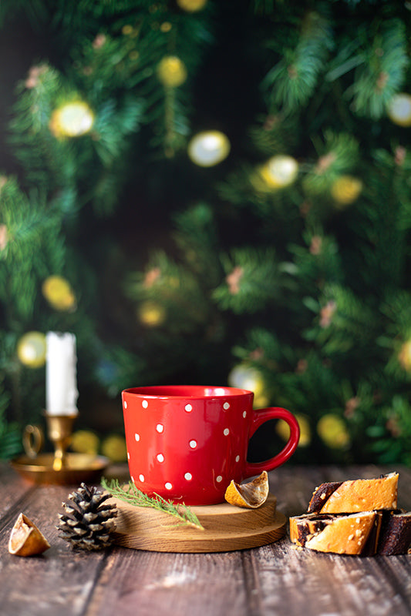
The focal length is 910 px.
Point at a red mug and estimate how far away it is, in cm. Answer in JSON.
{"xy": [196, 440], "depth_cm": 63.9}
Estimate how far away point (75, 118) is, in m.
0.893
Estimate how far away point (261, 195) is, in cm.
90.0
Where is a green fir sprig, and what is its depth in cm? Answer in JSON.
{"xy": [151, 502], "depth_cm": 64.2}
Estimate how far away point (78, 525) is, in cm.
62.4
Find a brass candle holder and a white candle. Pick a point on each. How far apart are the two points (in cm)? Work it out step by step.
Brass candle holder: at (60, 457), depth: about 82.4 cm
White candle: at (61, 374), depth: about 82.8 cm
Difference across the image: about 7.5 cm
Depth difference = 82.8 - 82.4 = 0.4 cm
Distance = sqrt(difference across the image^2 + depth difference^2) = sqrt(7.5^2 + 0.4^2) = 7.5 cm
